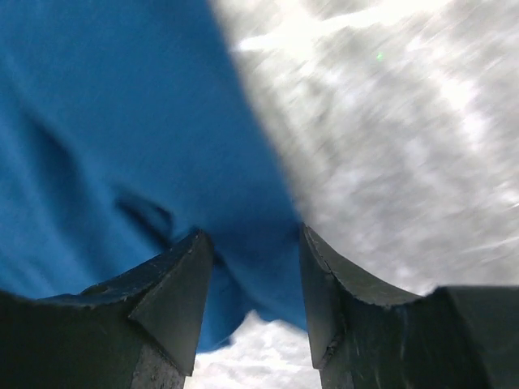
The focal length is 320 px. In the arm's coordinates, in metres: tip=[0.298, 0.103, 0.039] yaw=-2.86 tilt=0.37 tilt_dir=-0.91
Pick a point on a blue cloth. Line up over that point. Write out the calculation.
Blue cloth: pixel (134, 145)
Going straight down, the gripper lands at: (259, 214)
Gap right in the image ≈ -0.061 m
Gap up in the image ≈ 0.034 m
Image right, in the arm's axes = (cos(yaw), sin(yaw)) = (cos(-2.86), sin(-2.86)) = (-0.961, -0.278)
Image up, in the arm's axes = (-sin(yaw), cos(yaw)) = (0.278, -0.961)
Move = gap right × image right + gap up × image up = -0.061 × (-0.961, -0.278) + 0.034 × (0.278, -0.961) = (0.068, -0.016) m
Goal = tip + move = (0.298, 0.103) + (0.068, -0.016) = (0.366, 0.087) m
Length of the move = √(0.068² + (-0.016)²) = 0.070 m
Lined up already (within 0.02 m)? 0.070 ≥ 0.02, so no
